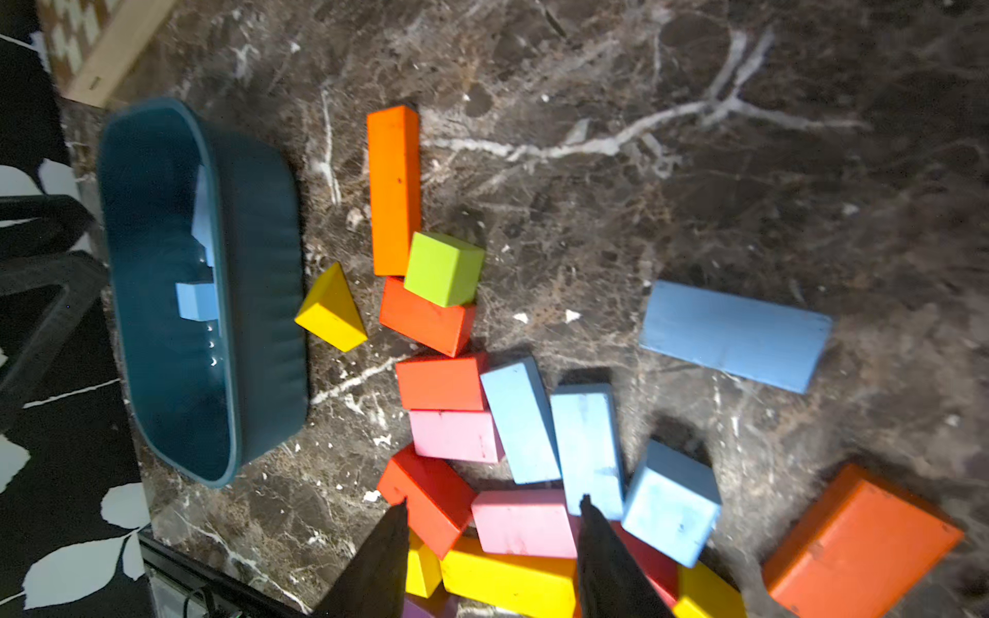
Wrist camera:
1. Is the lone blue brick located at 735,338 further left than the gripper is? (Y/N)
N
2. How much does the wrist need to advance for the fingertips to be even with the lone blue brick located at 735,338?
5.8 centimetres
